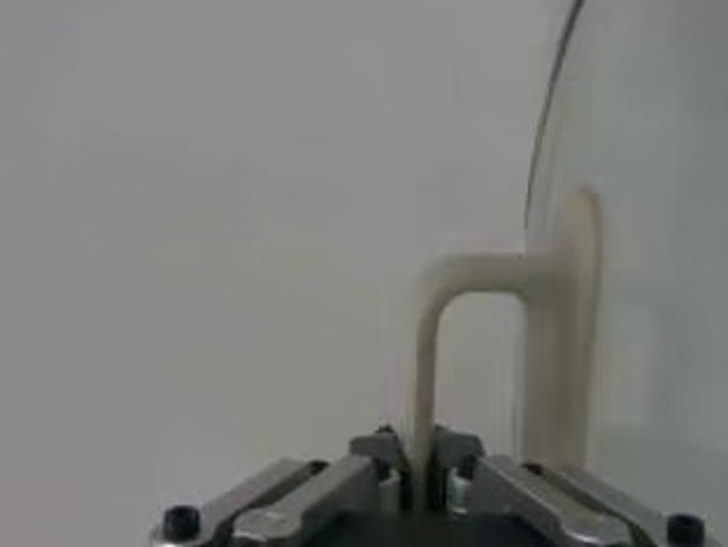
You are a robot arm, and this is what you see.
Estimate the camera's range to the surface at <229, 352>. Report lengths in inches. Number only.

21.7

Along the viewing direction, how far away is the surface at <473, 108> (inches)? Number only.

19.9

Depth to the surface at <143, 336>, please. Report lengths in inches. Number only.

21.4

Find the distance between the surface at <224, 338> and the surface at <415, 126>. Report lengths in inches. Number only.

7.8

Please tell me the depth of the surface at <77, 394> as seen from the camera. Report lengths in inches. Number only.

21.8

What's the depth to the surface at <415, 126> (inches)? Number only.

20.0

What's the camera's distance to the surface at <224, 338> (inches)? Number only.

21.5

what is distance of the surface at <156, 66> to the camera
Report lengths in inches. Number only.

19.3

